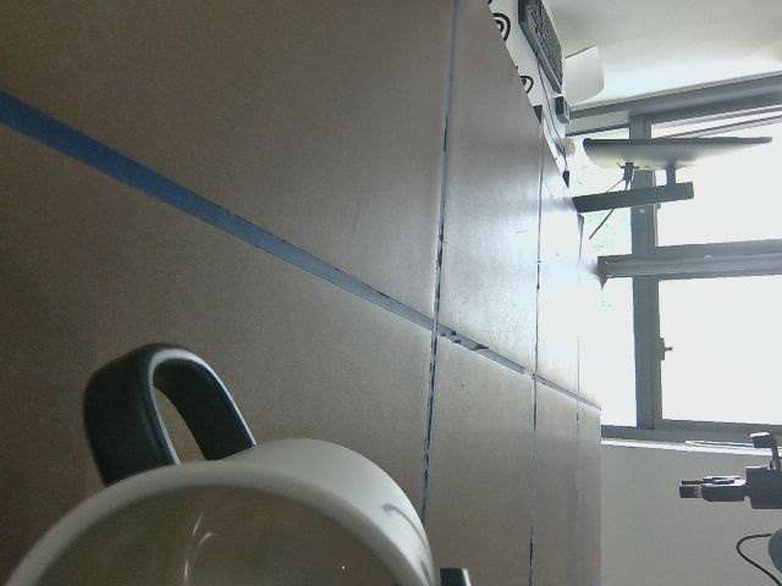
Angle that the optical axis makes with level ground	27 degrees
